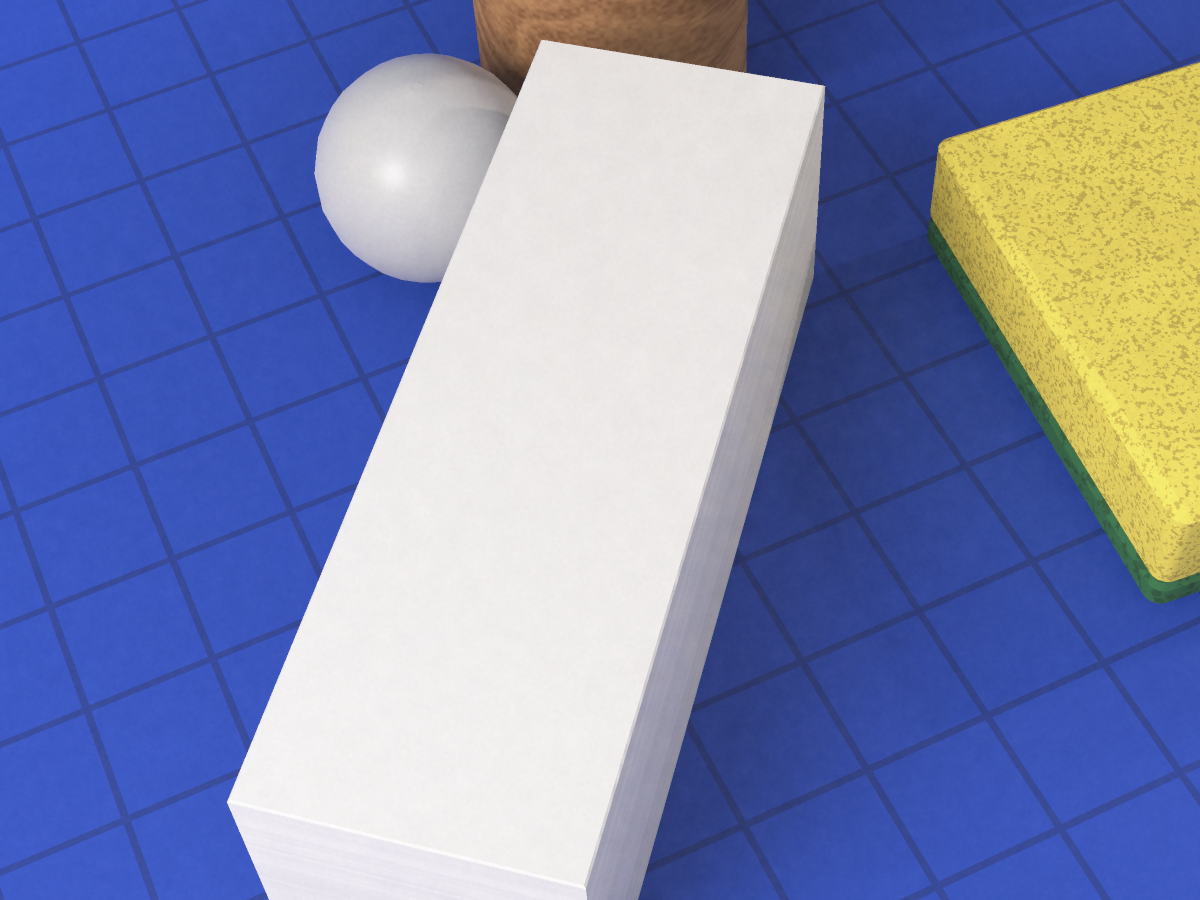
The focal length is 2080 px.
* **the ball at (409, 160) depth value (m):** 0.37
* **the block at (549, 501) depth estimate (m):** 0.31
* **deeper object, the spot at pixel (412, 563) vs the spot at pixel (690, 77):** spot at pixel (690, 77)
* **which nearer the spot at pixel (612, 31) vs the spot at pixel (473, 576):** spot at pixel (473, 576)
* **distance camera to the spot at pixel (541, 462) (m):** 0.32
